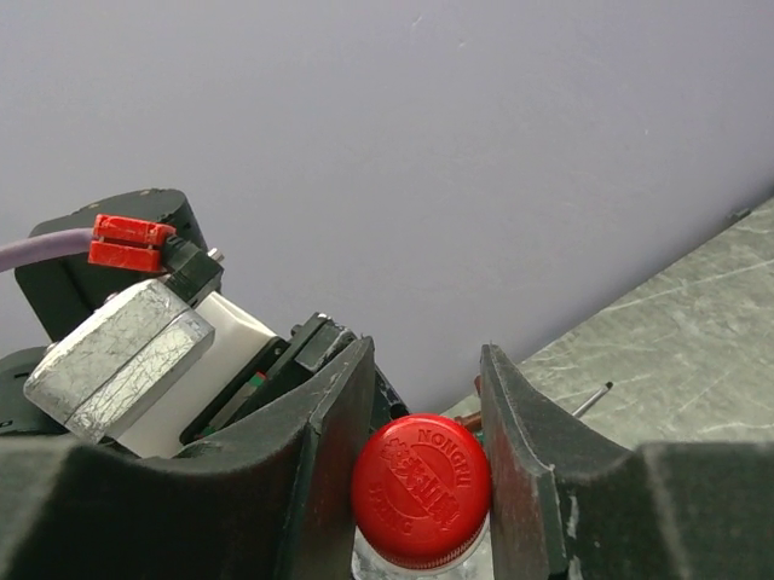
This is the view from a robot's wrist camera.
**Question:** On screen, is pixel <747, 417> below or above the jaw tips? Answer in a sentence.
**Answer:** Pixel <747, 417> appears below the jaw tips in the photo.

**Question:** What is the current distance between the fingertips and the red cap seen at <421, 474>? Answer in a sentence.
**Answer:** Right now, the red cap seen at <421, 474> is 4.6 cm from the gripper tips.

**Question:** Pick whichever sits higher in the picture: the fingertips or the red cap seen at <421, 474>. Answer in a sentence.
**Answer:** The fingertips are higher in the picture.

